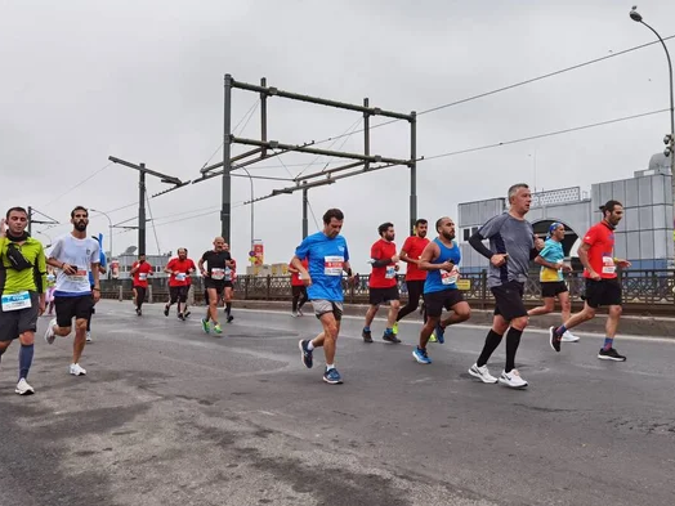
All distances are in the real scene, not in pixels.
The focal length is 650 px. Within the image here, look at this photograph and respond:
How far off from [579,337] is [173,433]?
7.84 metres

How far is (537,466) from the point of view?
3.56 meters

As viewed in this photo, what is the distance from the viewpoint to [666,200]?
43.4 metres

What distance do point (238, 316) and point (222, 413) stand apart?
41.6 ft

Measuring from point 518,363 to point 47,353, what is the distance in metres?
6.26

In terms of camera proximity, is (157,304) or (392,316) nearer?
(392,316)

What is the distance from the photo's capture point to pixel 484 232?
6.20m

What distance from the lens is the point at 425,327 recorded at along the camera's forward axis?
7.77m

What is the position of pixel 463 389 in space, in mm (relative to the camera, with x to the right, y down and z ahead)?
(1141, 1241, 5917)

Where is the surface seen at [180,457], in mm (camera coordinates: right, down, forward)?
(-905, 1185, 3769)

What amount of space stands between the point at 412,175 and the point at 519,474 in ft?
71.9

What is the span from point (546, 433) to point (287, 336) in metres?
7.22

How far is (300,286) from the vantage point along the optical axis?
17.6 metres

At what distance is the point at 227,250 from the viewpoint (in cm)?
1358

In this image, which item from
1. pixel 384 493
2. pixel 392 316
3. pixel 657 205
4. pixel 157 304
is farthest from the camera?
pixel 657 205

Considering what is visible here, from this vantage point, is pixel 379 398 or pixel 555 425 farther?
pixel 379 398

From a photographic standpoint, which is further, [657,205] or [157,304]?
[657,205]

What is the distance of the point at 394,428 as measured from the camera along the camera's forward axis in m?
4.44

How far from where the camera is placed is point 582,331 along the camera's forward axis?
1175 centimetres

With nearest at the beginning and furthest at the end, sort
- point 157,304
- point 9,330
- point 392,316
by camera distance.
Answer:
point 9,330 < point 392,316 < point 157,304

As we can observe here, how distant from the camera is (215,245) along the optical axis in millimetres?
13124

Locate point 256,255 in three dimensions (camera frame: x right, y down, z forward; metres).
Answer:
(-6.14, 0.20, 49.79)

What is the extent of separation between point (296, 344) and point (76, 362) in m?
3.56
